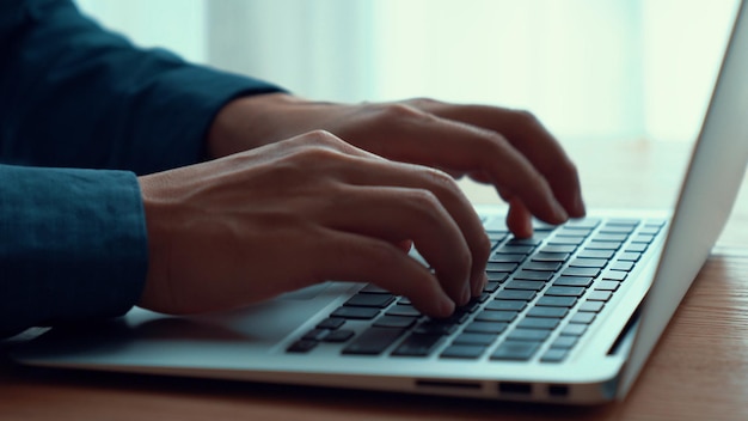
The camera sees the laptop keyboard at a depth of 0.706 meters.
